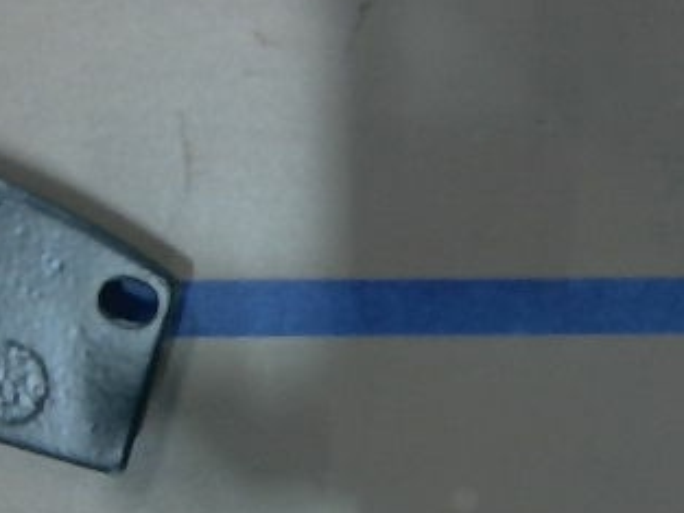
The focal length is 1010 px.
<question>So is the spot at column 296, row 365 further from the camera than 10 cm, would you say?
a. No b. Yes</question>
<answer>b</answer>
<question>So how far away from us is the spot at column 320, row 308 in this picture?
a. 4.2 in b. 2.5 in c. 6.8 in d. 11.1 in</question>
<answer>c</answer>
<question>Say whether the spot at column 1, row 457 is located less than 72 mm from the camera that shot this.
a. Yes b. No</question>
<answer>b</answer>
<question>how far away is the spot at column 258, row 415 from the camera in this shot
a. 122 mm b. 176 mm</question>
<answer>b</answer>
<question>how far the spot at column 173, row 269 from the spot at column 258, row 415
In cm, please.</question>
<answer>2.9 cm.</answer>
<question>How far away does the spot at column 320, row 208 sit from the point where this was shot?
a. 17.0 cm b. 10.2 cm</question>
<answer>a</answer>
